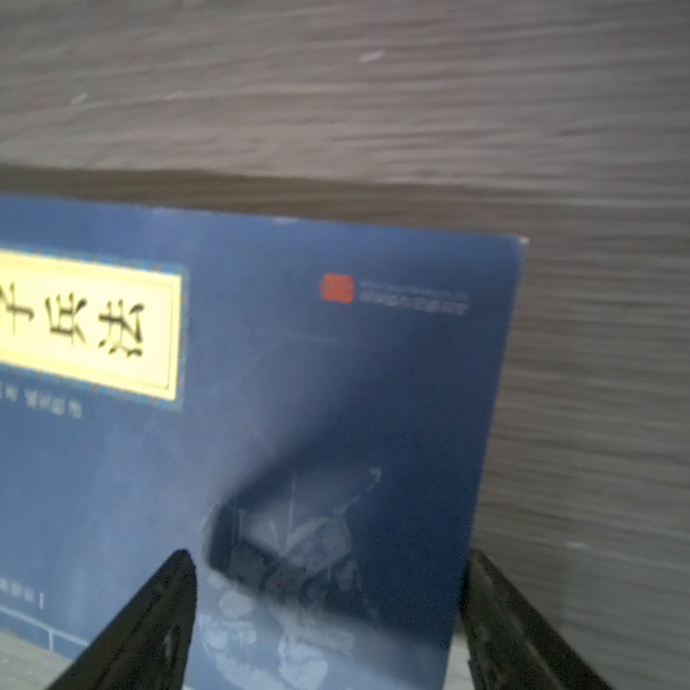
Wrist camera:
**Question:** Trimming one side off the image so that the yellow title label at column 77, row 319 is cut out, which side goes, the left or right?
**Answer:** left

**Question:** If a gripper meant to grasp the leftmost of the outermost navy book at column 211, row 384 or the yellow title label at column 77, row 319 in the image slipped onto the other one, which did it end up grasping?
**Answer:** the outermost navy book

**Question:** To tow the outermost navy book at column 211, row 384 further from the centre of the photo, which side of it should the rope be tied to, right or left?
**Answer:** left

